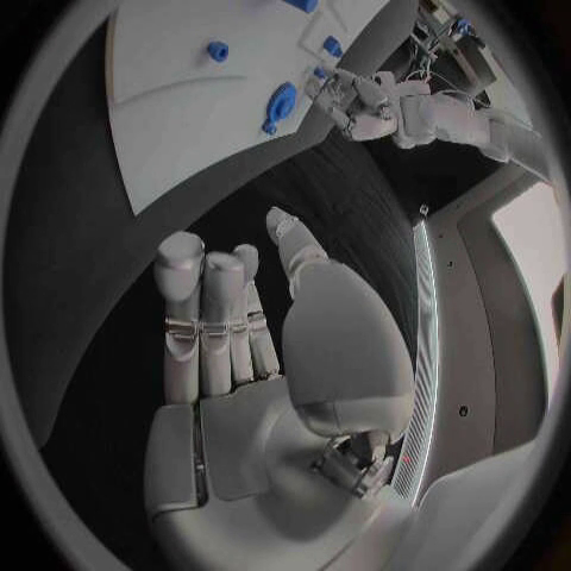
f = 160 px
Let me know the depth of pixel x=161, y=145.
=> 11.0 centimetres.
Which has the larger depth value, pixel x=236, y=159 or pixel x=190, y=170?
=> Pixel x=236, y=159.
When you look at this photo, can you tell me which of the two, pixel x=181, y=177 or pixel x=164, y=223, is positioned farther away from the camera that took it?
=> Pixel x=164, y=223.
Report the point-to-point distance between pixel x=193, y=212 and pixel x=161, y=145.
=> 16.2 centimetres.
